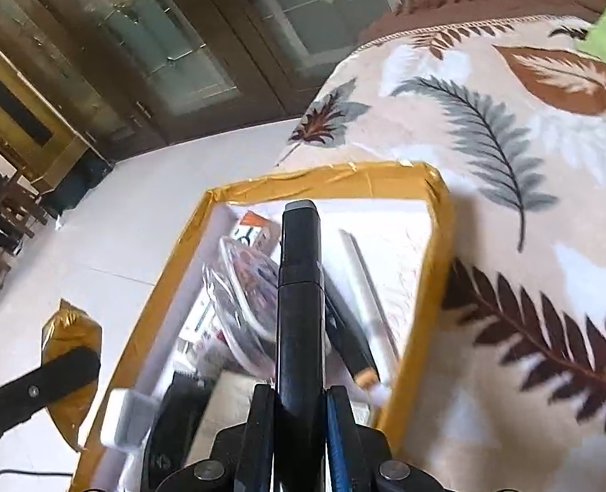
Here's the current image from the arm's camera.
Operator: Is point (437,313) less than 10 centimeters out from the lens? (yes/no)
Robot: No
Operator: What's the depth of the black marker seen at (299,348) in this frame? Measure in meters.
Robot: About 0.117 meters
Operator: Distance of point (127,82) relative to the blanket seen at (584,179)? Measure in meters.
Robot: About 1.971 meters
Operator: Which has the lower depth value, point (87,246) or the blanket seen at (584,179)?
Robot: The blanket seen at (584,179)
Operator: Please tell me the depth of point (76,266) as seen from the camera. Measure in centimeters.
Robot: About 169.0 centimeters
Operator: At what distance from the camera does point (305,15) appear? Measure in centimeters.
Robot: About 106.1 centimeters
